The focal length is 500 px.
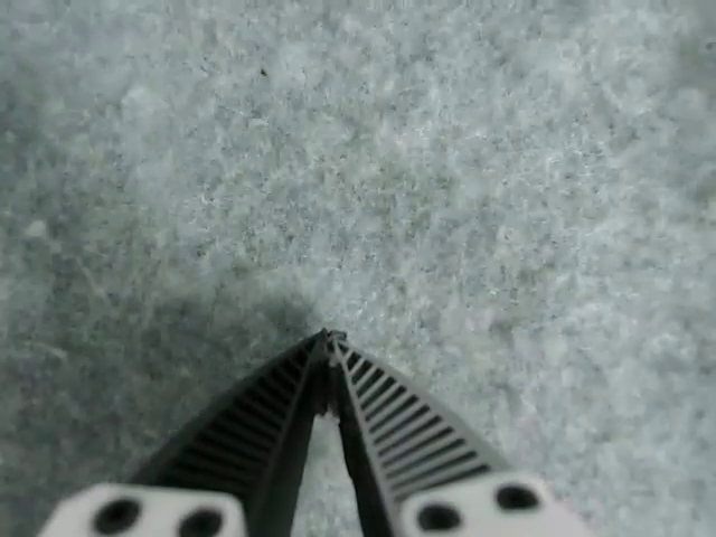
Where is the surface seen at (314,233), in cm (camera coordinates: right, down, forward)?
(-1.2, -0.9, 13.8)

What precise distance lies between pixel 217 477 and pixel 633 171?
4.91 inches

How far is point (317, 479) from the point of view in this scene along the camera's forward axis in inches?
5.24

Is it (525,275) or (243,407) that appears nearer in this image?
(243,407)

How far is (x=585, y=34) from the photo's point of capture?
0.139 metres

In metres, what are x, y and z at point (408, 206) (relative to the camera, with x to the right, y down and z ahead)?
(0.014, -0.017, 0.137)

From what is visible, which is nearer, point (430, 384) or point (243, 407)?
point (243, 407)

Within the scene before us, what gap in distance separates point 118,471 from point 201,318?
0.152 feet

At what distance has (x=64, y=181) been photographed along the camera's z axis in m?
0.143

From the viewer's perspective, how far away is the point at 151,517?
68mm

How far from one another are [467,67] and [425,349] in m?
0.078

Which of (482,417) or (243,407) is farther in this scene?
(482,417)

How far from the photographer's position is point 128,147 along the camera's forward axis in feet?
0.469

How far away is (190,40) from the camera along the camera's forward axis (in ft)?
0.476

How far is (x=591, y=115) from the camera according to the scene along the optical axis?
0.137 meters

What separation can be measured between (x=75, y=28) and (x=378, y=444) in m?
0.145

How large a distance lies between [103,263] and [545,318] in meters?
0.121

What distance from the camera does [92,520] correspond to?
6.7cm

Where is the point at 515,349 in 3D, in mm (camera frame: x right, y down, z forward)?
(41, 22, 133)

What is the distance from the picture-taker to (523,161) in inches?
5.38

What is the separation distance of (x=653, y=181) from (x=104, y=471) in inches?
6.53
